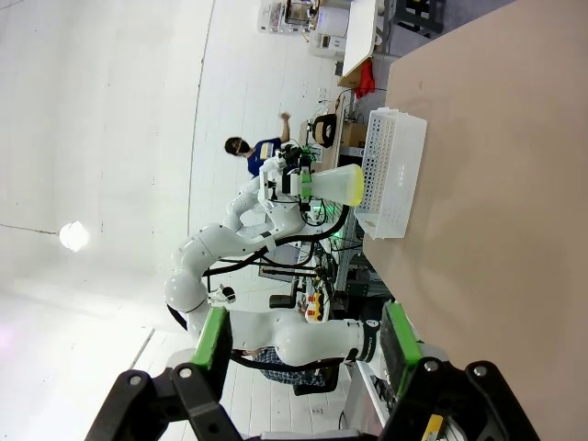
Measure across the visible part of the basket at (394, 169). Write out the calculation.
Actual size: about 27.2 cm
Edge pixels: (379, 238), (399, 112)
Apparent size = sqrt((399 - 379)^2 + (238 - 112)^2) = 128 px
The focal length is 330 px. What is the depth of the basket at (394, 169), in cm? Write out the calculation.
Depth = focal length * actual size / apparent size = 330 * 27.2 / 128 = 70.1 cm
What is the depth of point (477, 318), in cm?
42.0
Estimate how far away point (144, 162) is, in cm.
390.4
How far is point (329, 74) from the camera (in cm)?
393.7
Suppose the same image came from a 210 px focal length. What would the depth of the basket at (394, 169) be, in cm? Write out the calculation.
Depth = focal length * actual size / apparent size = 210 * 27.2 / 128 = 44.6 cm
